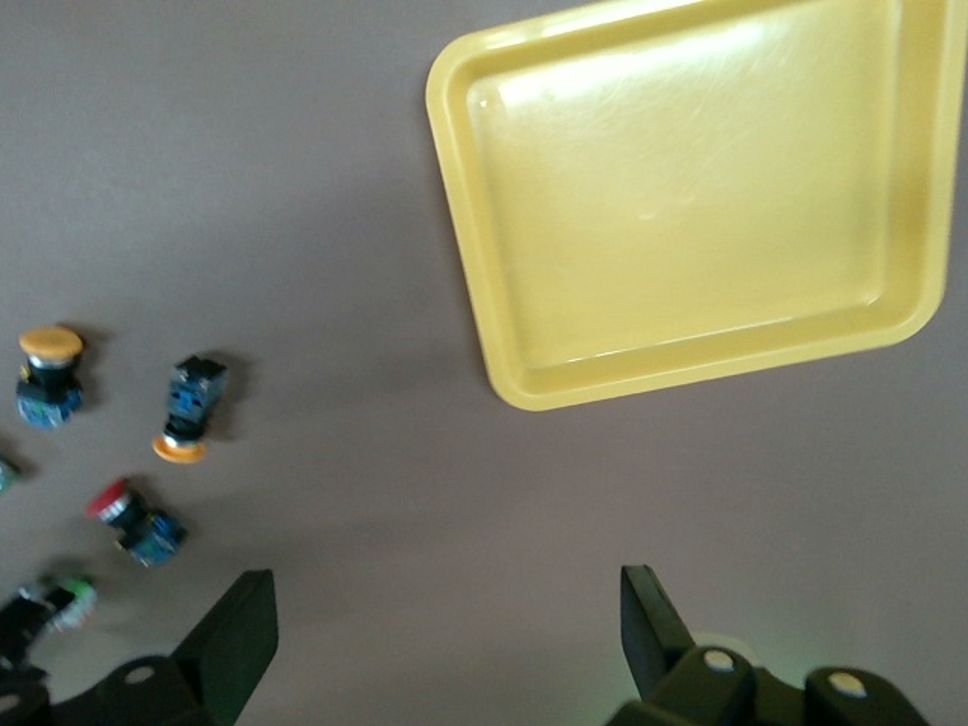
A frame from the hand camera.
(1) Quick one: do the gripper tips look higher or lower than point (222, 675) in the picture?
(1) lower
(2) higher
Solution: 2
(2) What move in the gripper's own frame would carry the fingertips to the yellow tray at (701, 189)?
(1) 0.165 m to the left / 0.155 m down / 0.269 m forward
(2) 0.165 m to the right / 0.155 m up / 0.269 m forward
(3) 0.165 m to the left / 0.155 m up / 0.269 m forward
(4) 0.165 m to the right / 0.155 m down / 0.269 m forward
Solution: 2
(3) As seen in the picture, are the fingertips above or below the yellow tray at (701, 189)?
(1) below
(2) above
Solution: 1
